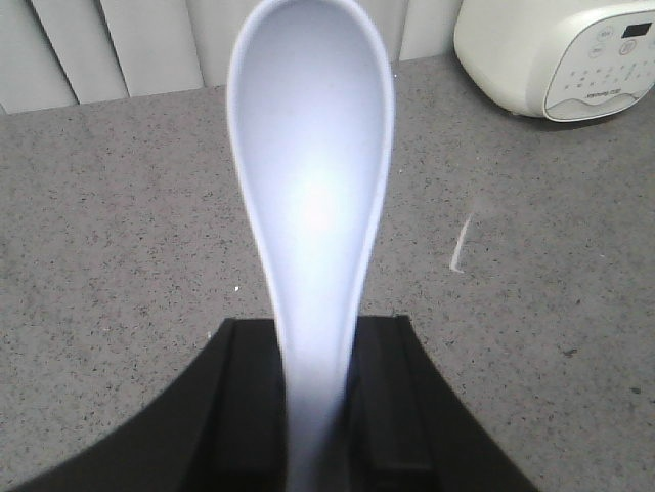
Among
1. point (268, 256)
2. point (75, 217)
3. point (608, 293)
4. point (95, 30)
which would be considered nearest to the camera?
point (268, 256)

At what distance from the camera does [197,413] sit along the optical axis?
0.076 m

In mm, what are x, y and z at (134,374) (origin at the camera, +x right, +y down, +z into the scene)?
(-148, 122, 415)

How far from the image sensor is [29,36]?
54.6cm

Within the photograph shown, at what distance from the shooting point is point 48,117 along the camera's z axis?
0.609 meters

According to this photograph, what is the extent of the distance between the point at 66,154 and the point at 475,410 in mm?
495

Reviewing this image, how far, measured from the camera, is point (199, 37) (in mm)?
619

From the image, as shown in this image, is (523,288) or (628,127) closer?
(523,288)

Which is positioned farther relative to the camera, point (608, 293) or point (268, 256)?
point (608, 293)

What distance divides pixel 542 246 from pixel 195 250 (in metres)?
0.341

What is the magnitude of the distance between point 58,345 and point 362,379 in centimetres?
41.4

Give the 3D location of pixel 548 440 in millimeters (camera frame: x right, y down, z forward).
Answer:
(177, 164, 387)

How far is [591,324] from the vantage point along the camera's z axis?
1.473 feet

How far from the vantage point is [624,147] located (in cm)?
59.3

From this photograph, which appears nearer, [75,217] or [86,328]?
[86,328]

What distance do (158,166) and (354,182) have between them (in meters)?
0.496

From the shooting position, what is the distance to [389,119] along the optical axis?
9.9 centimetres

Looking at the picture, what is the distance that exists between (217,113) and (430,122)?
0.855ft

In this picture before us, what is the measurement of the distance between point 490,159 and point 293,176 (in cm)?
51.7

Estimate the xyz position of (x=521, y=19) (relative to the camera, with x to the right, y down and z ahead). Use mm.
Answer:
(213, -212, 528)

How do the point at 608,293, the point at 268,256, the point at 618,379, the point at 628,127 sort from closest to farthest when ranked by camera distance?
the point at 268,256 < the point at 618,379 < the point at 608,293 < the point at 628,127

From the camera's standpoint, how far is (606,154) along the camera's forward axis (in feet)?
1.919

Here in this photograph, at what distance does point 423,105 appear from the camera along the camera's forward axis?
638 mm
